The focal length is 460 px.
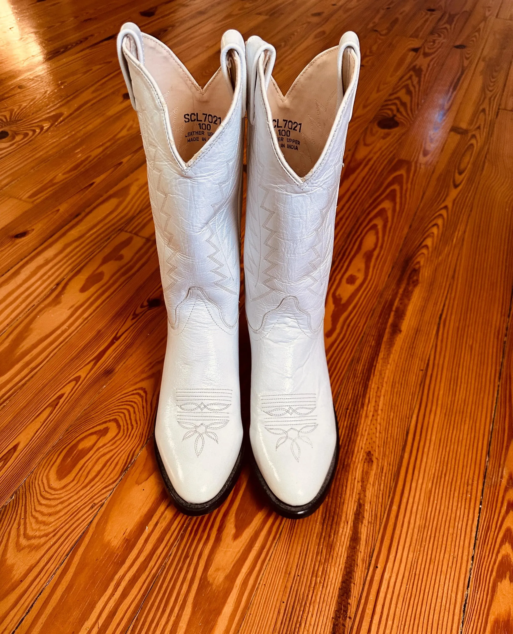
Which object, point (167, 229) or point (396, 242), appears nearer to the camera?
point (167, 229)

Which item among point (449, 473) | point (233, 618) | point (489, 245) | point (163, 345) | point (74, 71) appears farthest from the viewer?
point (74, 71)

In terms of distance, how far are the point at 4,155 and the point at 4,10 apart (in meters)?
1.11

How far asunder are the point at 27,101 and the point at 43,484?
1259 millimetres

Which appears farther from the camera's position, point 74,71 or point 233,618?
point 74,71

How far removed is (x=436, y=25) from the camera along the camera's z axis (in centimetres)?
197

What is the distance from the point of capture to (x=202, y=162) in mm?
515

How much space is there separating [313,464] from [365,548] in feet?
0.41

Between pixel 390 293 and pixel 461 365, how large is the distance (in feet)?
0.67

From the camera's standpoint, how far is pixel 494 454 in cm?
70

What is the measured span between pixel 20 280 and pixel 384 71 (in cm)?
142

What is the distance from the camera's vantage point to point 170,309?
69 centimetres

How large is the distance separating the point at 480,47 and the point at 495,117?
24.0 inches

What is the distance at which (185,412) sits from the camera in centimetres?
66

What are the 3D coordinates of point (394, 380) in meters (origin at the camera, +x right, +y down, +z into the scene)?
(0.24, 0.11, 0.79)

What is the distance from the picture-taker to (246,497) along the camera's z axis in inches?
25.5

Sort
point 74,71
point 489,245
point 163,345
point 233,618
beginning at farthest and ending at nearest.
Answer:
point 74,71, point 489,245, point 163,345, point 233,618

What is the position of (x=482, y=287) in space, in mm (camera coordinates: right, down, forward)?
(464, -60, 948)

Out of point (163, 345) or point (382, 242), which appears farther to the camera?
point (382, 242)

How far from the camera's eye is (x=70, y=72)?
5.15 feet

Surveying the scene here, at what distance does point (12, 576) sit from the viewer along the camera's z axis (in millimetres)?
568

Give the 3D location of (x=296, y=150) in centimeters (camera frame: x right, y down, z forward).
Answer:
(6, -23, 64)

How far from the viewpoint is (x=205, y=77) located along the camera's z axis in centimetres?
154
